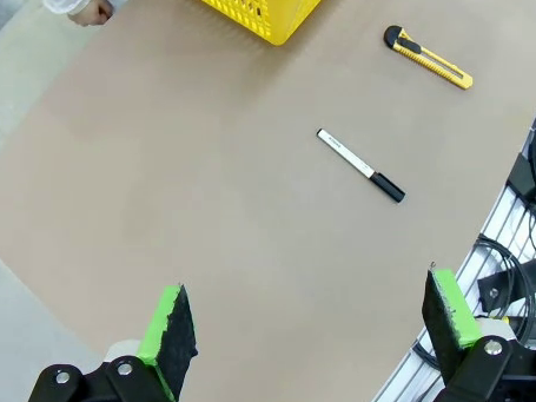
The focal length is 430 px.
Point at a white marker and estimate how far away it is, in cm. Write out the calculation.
Pixel: (396, 193)
Edge pixels: (319, 130), (402, 198)
Size in the image = √((402 - 319)² + (198 - 130)²) = 107 px
Real size ≈ 13.6 cm
Distance = focal length × real size / size in the image = 430 × 13.6 / 107 = 54.7 cm
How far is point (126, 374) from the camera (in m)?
0.096
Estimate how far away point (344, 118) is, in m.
0.549
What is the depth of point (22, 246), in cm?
48.6
